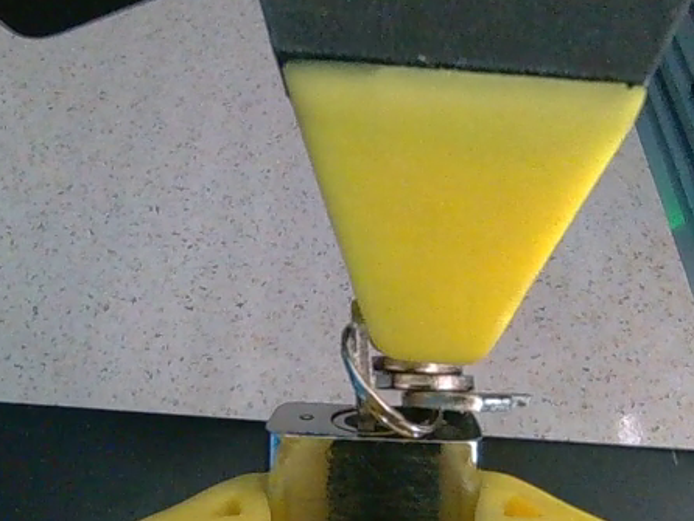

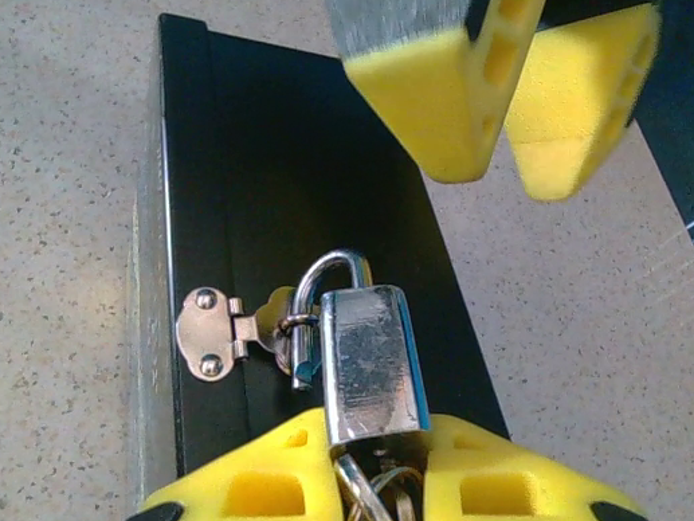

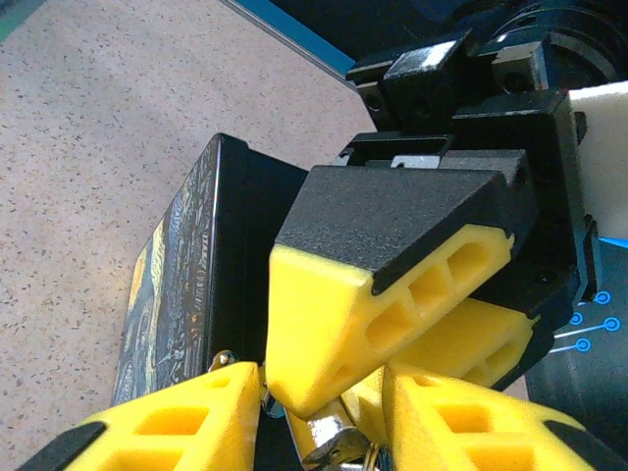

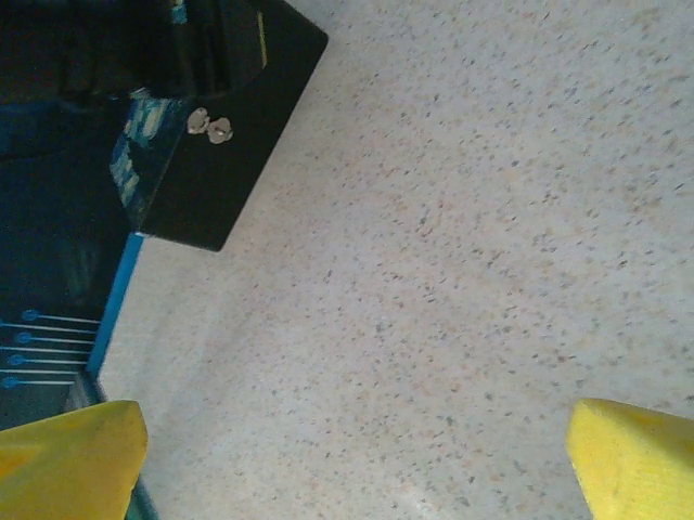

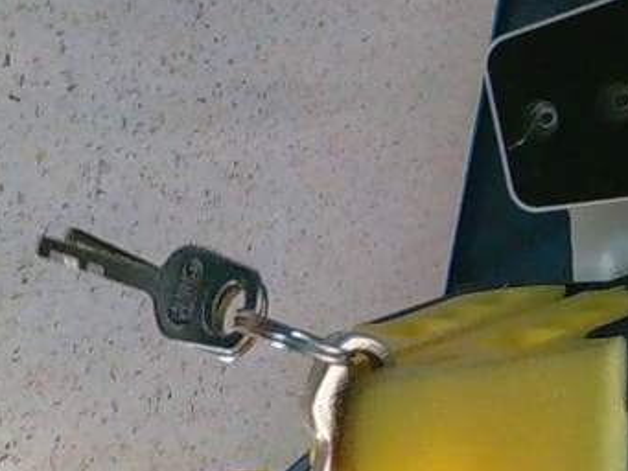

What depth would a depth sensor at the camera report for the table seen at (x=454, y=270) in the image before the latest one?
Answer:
24.3 centimetres.
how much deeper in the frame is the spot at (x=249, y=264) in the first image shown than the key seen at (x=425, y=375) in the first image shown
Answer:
31.7 centimetres.
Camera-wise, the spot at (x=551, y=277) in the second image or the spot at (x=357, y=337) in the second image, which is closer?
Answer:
The spot at (x=357, y=337) in the second image.
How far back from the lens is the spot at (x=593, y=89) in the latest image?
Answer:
15.6 centimetres.
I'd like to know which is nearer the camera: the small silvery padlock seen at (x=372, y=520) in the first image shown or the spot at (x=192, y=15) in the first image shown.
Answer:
The small silvery padlock seen at (x=372, y=520) in the first image shown.
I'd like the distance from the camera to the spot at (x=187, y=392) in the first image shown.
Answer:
34.8 centimetres.
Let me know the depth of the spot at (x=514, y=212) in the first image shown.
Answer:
6.2 centimetres.
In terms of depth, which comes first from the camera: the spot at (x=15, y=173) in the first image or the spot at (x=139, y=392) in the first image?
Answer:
The spot at (x=139, y=392) in the first image.
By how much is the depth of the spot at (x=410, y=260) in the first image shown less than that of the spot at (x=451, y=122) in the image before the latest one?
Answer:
19.8 centimetres.
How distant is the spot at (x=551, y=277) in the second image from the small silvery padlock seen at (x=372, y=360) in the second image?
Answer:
39.4 centimetres.
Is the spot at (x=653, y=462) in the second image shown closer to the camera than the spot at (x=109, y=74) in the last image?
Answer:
No.
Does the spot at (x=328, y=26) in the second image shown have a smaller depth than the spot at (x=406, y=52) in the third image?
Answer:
No.
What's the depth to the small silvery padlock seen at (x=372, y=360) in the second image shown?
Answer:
8.0 centimetres.
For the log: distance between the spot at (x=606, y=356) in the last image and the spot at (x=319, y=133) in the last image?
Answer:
27.4 centimetres.
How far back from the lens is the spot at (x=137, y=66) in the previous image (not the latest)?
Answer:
25.5 centimetres.
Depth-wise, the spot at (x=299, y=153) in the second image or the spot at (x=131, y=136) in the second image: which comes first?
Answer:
The spot at (x=299, y=153) in the second image.
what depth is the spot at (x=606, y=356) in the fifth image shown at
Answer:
9.6 centimetres.
